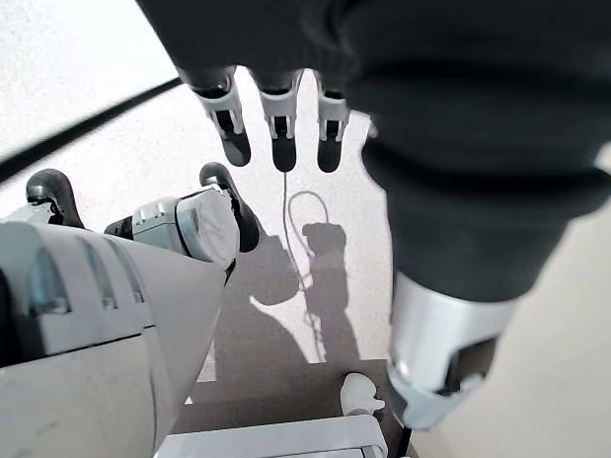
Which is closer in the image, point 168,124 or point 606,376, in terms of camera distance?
point 606,376

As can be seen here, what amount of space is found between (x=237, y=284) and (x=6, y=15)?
609 millimetres

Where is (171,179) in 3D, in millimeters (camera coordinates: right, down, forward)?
(-268, -98, 604)

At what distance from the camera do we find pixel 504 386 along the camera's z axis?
0.571 m

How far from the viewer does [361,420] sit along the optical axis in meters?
0.676

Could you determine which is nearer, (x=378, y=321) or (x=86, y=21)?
(x=86, y=21)

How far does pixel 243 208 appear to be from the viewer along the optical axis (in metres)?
0.632

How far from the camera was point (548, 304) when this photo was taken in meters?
0.504

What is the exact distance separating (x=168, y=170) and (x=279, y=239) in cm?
26.2

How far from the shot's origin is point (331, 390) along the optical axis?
760mm

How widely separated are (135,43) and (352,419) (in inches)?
34.43

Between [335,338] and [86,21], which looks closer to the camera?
[86,21]

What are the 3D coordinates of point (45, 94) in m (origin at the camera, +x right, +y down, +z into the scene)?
(-0.455, -0.234, 0.540)

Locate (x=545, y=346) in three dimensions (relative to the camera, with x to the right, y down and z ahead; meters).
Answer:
(0.396, 0.196, 0.502)

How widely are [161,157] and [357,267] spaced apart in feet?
1.565

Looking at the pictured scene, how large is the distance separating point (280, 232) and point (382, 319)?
337mm

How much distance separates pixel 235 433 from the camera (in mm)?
630

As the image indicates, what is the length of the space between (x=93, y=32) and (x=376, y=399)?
98.3 centimetres

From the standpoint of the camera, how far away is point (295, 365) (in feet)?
2.402

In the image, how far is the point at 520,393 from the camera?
1.760ft

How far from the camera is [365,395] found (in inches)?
29.55
